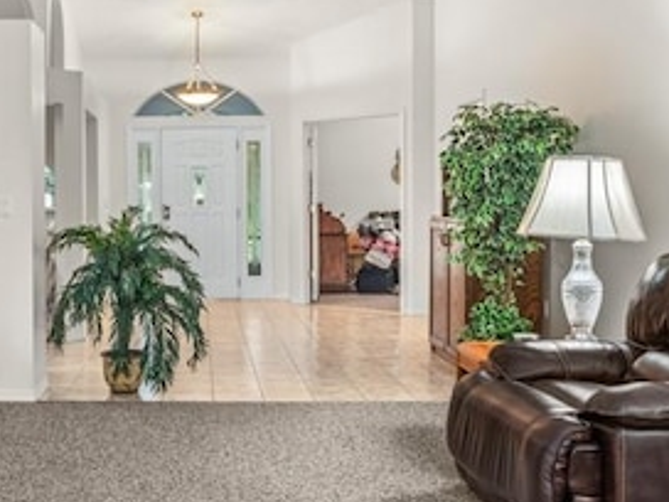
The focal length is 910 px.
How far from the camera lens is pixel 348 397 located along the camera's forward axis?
17.4 feet

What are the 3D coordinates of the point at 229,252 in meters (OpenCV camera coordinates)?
(-1.20, 0.01, 10.28)

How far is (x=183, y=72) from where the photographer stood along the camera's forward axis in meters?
10.1

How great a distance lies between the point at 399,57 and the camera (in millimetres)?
8683

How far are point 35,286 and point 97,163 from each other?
16.0 feet

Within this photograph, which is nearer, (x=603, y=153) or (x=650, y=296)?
(x=650, y=296)

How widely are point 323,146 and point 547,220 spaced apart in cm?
788

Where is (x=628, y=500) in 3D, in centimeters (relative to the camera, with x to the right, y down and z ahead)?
(83, 72, 284)

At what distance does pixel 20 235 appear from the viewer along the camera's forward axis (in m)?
4.80

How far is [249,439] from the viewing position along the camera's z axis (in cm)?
429

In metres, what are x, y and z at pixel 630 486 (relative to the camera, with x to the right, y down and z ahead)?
(0.83, 0.67, 2.82)

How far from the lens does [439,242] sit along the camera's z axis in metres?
6.83

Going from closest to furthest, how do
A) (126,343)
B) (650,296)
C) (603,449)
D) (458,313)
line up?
(603,449)
(650,296)
(126,343)
(458,313)

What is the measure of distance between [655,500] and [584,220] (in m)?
1.74

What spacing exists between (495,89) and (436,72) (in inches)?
61.4

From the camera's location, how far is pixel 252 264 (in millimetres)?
10297

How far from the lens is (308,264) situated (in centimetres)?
988

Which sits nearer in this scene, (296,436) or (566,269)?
(296,436)

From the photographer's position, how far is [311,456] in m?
4.03

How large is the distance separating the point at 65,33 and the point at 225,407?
4.48 m

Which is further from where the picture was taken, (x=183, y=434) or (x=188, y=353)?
(x=188, y=353)

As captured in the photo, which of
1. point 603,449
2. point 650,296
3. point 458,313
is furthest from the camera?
point 458,313

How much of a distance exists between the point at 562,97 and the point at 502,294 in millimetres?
1297
